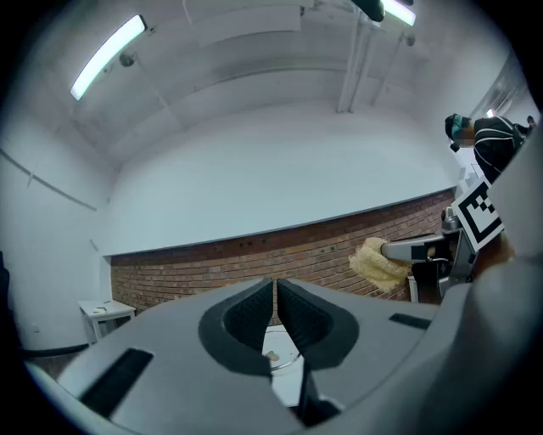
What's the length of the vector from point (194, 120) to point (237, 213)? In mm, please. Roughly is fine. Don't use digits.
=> One thousand five hundred seventy-one millimetres.
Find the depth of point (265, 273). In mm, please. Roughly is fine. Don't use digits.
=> Nine hundred thirty-two millimetres.
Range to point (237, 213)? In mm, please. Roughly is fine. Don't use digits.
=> Nine hundred fifty-one millimetres.
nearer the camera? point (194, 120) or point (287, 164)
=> Point (287, 164).
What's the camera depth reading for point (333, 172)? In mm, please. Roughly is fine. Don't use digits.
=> One thousand five millimetres.
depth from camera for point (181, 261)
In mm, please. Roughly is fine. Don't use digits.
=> One thousand one millimetres.
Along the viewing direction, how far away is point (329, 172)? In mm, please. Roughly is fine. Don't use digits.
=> One thousand six millimetres.
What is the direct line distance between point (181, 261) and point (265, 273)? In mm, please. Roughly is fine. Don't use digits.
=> Seven hundred ninety-five millimetres.
